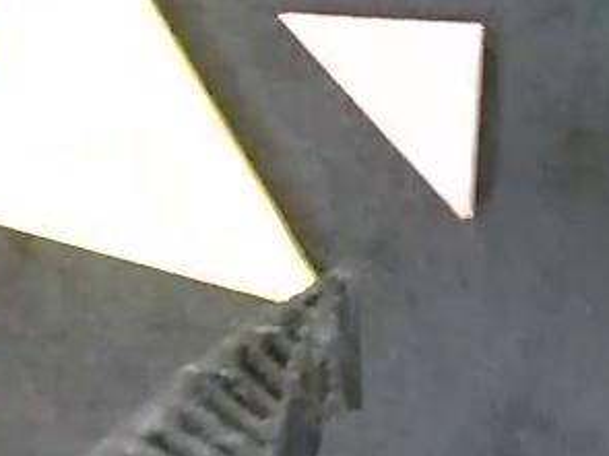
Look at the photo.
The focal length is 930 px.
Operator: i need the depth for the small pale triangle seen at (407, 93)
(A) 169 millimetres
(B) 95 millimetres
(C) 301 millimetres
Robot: A
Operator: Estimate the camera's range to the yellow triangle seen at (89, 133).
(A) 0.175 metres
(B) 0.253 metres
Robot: A
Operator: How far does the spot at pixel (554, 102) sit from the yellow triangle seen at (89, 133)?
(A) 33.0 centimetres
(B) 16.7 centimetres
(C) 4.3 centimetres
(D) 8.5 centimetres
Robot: D
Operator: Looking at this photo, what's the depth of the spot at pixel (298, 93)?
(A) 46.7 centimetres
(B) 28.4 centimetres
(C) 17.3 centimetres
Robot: C
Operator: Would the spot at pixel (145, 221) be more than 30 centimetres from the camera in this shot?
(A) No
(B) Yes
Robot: A
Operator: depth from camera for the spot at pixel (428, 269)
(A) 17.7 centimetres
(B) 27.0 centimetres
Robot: A
